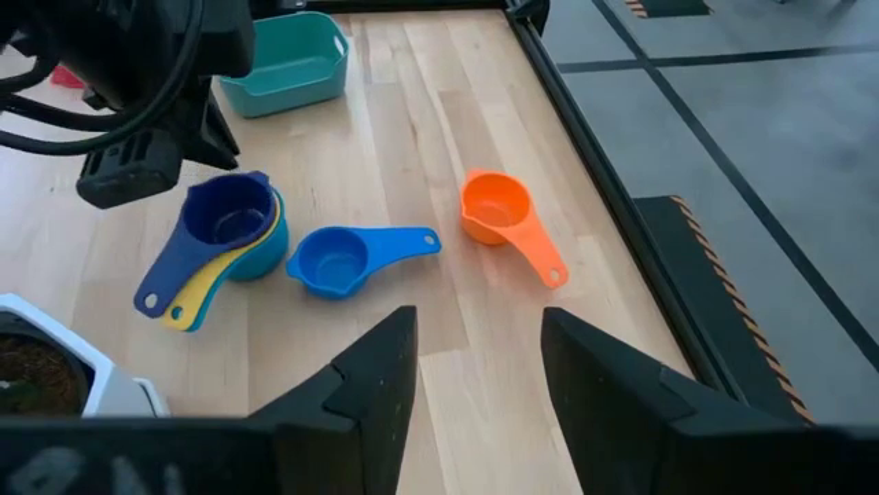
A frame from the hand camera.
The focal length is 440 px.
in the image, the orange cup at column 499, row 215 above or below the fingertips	above
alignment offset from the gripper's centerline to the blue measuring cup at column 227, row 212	left 20.5 cm, down 6.0 cm
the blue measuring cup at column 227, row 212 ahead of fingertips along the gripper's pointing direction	29.4 cm
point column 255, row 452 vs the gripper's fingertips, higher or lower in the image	lower
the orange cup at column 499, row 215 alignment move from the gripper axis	right 5.4 cm, down 8.0 cm
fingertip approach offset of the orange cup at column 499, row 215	35.0 cm
